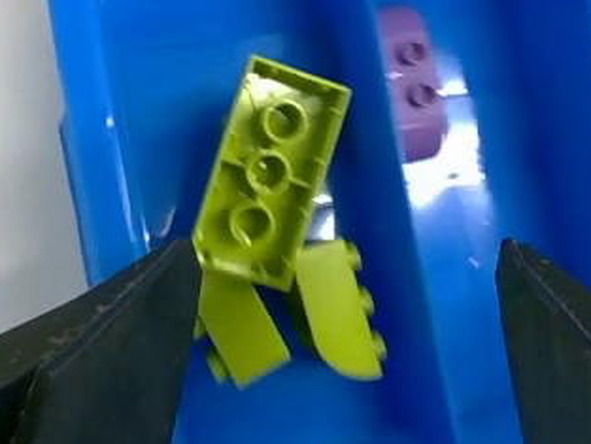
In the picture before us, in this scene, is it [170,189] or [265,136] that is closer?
[265,136]

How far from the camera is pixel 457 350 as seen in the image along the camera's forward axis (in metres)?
0.289

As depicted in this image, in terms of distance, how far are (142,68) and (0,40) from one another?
0.048 meters

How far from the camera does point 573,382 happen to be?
3.64 inches

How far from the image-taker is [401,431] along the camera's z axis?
0.873 ft

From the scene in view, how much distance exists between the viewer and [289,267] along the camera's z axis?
0.737 feet

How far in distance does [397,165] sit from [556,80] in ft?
0.293

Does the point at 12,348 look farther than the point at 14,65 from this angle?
No

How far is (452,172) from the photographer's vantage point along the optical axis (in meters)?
0.290

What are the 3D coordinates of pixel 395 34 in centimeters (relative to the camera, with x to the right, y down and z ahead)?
(3.7, -6.9, 26.5)

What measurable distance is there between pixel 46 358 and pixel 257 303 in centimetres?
15.0

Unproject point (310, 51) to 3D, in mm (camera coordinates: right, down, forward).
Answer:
(6, -64, 277)

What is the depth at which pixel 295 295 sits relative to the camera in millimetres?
249

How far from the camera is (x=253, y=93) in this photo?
0.218 meters

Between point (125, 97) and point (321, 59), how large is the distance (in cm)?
7.1

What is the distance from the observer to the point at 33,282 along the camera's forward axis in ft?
0.858

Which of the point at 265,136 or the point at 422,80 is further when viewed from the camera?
the point at 422,80

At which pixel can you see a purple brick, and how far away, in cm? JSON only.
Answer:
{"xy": [410, 80], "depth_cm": 26.6}
